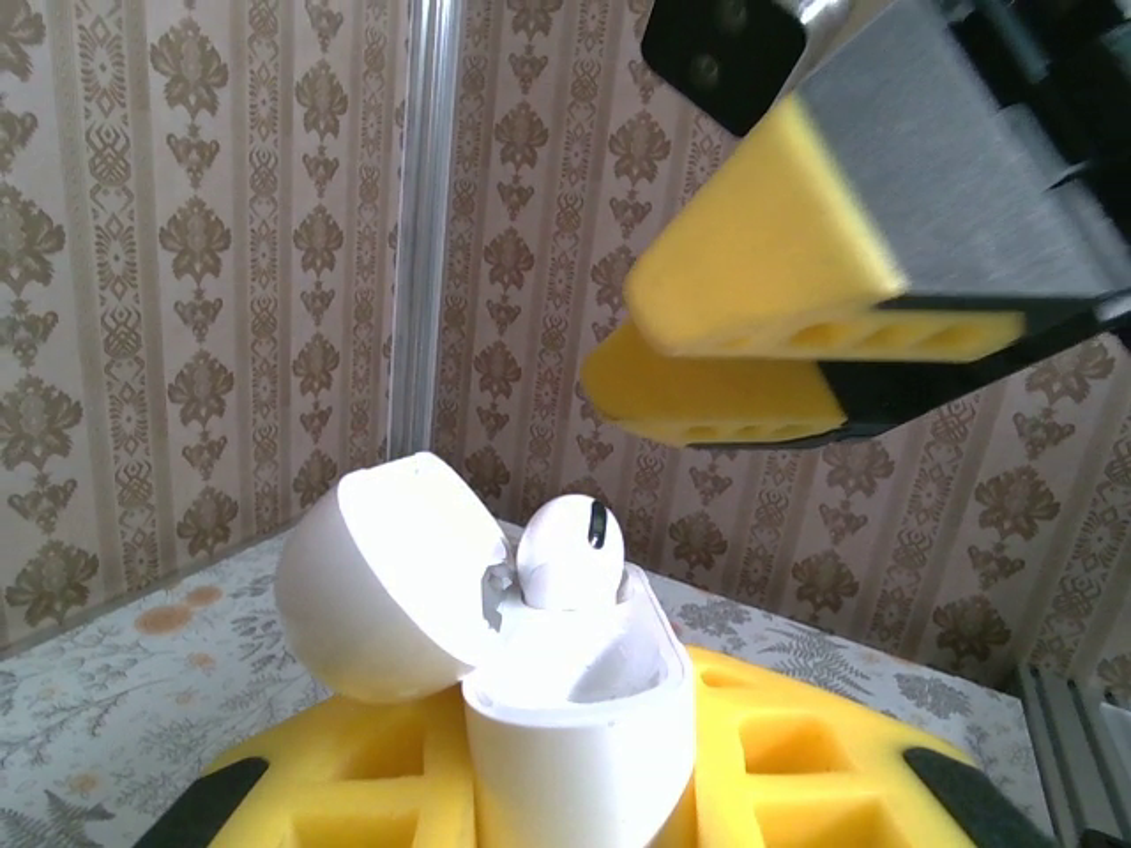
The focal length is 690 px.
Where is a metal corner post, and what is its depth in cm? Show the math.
Location: (407, 407)
Edges: (398, 228), (444, 230)
Span in pixels = sqrt((444 - 398)^2 + (230 - 228)^2) = 46 px
Actual span: about 5.5 cm
Distance from the camera = focal length * actual span / span in pixels = 690 * 5.5 / 46 = 82.5 cm
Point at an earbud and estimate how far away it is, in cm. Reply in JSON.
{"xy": [571, 546], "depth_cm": 7.6}
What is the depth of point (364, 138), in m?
0.739
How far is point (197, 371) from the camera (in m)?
0.627
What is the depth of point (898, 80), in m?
0.102
